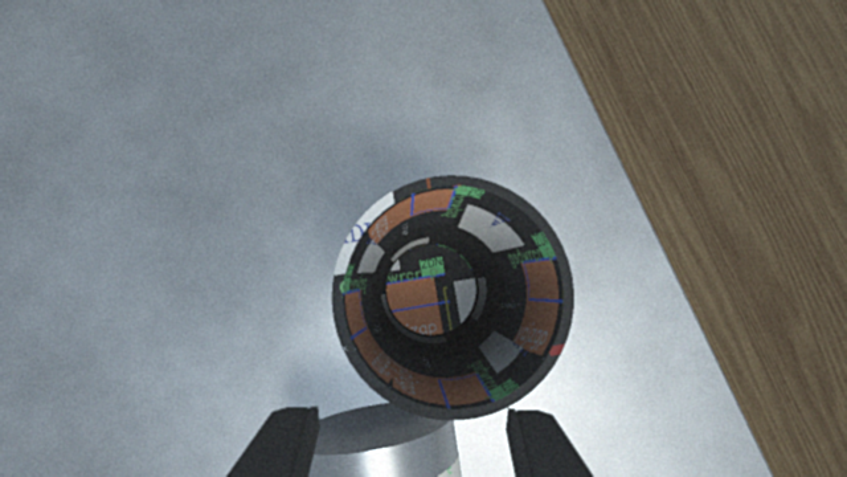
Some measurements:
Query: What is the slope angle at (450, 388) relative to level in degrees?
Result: 83
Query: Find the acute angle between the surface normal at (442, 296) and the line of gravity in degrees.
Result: 0
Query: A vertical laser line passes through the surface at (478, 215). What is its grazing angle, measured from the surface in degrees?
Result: 7
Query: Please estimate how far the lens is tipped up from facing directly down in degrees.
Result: 6
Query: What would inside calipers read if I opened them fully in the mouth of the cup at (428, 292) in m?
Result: 0.064
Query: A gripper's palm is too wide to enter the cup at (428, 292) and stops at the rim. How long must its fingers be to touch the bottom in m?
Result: 0.090
